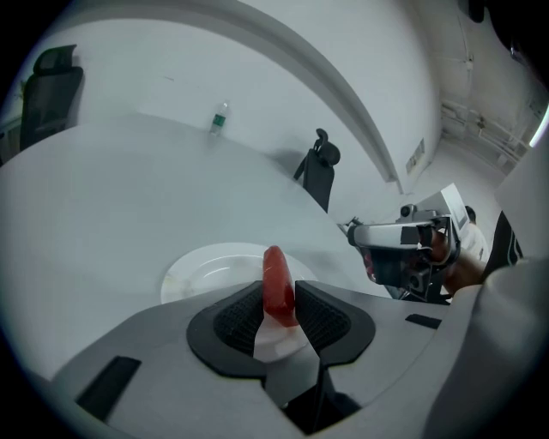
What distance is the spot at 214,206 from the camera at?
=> Approximately 20.4 cm.
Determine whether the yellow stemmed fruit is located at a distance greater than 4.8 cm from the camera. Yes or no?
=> This image doesn't seem to have a yellow stemmed fruit in it.
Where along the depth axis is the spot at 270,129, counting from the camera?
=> Approximately 77.0 cm.
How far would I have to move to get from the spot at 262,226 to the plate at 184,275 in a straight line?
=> Approximately 14.7 cm.
